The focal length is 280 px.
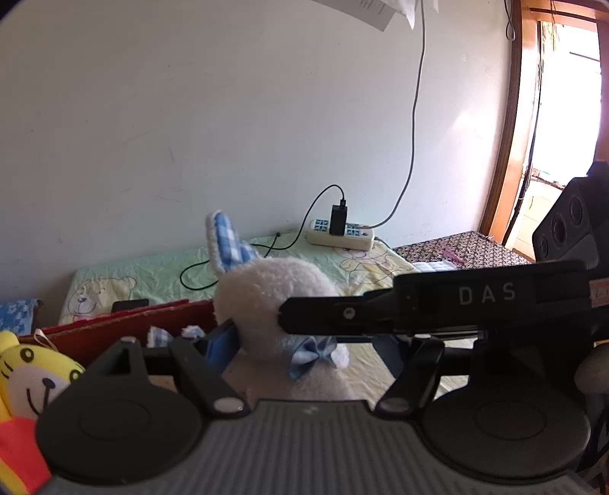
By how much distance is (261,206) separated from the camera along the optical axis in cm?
68.1

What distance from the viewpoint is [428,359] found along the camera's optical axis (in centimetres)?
8.3

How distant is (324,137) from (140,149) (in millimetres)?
438

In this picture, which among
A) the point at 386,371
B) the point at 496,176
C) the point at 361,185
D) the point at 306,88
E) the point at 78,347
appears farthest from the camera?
the point at 496,176

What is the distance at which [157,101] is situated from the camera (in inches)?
17.46

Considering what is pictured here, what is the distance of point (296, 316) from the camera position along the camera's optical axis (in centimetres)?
12.2

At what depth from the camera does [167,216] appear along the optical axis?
0.565 meters

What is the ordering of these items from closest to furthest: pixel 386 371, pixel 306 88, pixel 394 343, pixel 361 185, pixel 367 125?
pixel 394 343
pixel 386 371
pixel 306 88
pixel 367 125
pixel 361 185

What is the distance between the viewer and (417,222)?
1029 mm

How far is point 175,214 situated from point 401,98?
704 mm

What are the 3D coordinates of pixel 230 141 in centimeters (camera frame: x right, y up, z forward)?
(-18.2, 24.4, 56.7)

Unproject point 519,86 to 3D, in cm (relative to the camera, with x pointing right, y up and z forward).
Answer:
(102.7, 83.6, 95.8)

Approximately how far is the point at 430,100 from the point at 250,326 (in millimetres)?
963

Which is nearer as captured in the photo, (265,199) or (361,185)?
(265,199)

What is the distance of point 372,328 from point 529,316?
0.061 meters

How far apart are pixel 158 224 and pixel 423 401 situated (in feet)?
2.076

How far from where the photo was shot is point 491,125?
1.033 meters

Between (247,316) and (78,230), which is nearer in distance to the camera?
(247,316)

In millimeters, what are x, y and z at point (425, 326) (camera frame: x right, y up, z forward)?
(36, -24, 86)

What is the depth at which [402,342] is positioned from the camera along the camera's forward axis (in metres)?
0.109

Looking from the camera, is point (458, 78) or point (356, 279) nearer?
point (356, 279)

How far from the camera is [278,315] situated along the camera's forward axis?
0.124 meters

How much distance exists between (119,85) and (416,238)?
1068 mm
